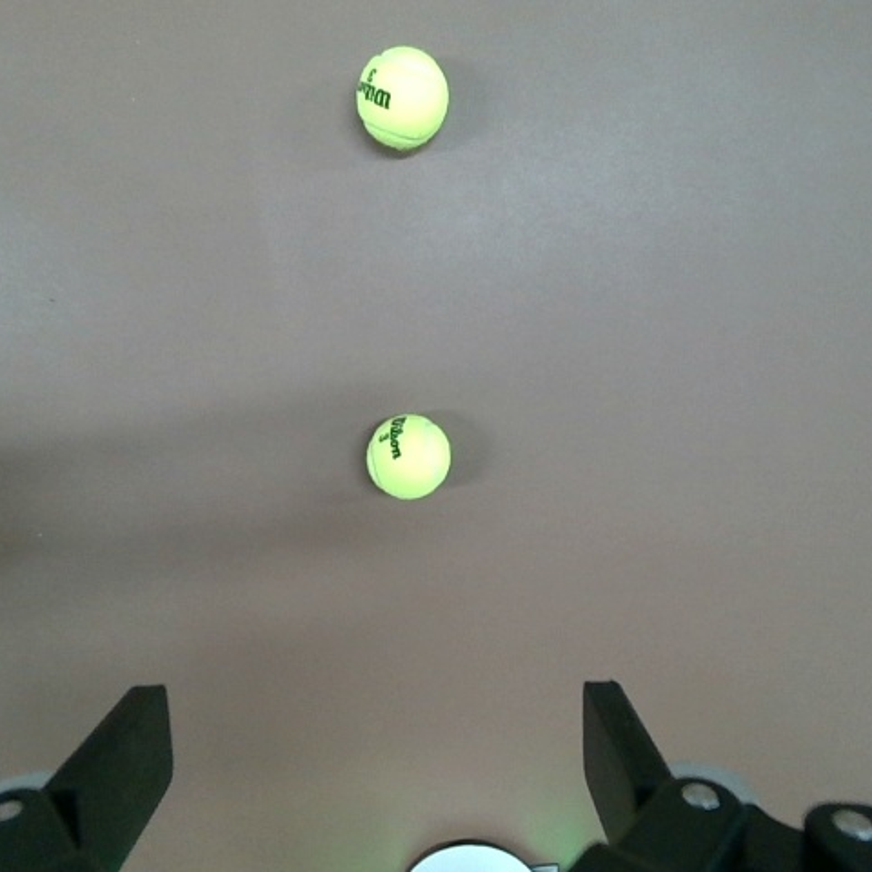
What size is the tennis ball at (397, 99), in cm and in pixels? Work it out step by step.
True size ≈ 6.6 cm
Endpoints: (356, 99), (447, 99)
Apparent size = 447 − 356 = 91 px
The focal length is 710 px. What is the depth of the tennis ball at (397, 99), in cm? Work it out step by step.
Depth = focal length × true size ÷ apparent size = 710 × 6.6 ÷ 91 = 51.5 cm
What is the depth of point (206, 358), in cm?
59.7
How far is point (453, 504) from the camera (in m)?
0.626
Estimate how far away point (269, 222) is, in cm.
57.3
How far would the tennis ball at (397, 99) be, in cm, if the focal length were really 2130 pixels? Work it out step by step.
Depth = focal length × true size ÷ apparent size = 2130 × 6.6 ÷ 91 = 154.5 cm
